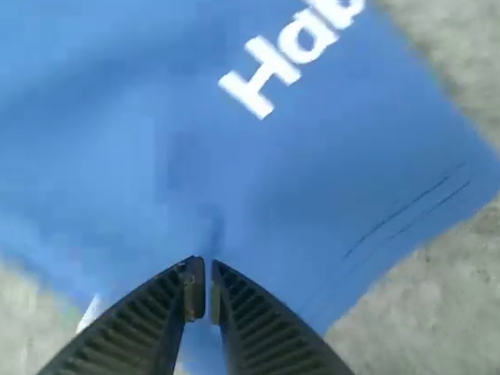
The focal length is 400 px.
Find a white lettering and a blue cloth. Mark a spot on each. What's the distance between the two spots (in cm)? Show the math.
White lettering: at (298, 52), depth ≈ 13.8 cm
Blue cloth: at (162, 122), depth ≈ 14.2 cm
Offset across the image ≈ 5.2 cm
Depth offset = 14.2 − 13.8 = 0.4 cm
Total distance = √(offset across the image² + depth offset²) = √(5.2² + 0.4²) = 5.2 cm
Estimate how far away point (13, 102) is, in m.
0.144
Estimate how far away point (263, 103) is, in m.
0.145
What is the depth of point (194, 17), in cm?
13.3
